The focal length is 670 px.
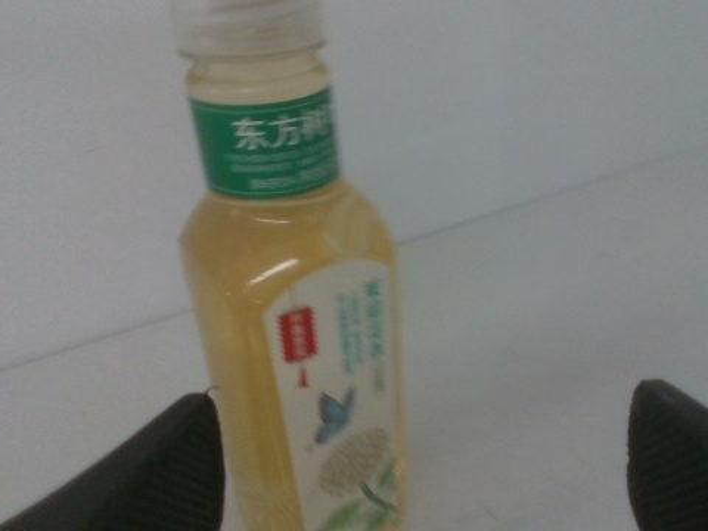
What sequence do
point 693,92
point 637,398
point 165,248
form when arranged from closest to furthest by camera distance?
1. point 637,398
2. point 165,248
3. point 693,92

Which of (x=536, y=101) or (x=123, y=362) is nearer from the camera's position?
(x=123, y=362)

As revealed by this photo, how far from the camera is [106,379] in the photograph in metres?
0.360

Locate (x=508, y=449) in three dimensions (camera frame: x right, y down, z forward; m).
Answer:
(0.069, 0.083, 0.296)

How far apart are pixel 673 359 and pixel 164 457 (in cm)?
31.2

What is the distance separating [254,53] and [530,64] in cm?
33.3

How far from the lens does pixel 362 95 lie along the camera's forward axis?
41.4 centimetres

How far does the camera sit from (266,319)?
0.188 meters

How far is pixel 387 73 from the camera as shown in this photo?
0.416 m

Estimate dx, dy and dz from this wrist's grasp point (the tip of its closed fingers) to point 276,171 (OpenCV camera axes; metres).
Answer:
(-0.034, -0.055, 0.065)

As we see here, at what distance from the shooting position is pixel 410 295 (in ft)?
1.339

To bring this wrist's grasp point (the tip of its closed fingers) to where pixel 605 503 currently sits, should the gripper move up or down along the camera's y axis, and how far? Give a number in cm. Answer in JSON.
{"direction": "down", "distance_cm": 6.8}

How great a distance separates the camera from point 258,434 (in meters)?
0.210

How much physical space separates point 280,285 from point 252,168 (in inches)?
1.28

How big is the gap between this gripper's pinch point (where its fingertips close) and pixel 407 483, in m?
0.179

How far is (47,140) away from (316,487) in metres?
0.229

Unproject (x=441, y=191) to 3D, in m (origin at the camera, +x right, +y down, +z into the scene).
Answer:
(0.064, -0.054, 0.483)

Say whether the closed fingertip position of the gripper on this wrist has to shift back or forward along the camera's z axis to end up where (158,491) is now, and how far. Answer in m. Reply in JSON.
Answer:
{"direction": "back", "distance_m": 0.024}

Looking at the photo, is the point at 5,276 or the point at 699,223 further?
the point at 699,223

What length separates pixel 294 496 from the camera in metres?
0.224

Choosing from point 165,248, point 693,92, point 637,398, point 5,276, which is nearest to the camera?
point 637,398

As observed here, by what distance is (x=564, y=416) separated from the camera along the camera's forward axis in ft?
1.017

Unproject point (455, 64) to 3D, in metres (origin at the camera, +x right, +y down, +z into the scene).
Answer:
(0.066, -0.132, 0.436)

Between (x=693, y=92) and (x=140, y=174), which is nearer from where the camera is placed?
(x=140, y=174)

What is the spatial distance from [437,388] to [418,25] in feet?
0.732

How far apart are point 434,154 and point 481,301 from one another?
122 mm

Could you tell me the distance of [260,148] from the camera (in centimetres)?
18.1
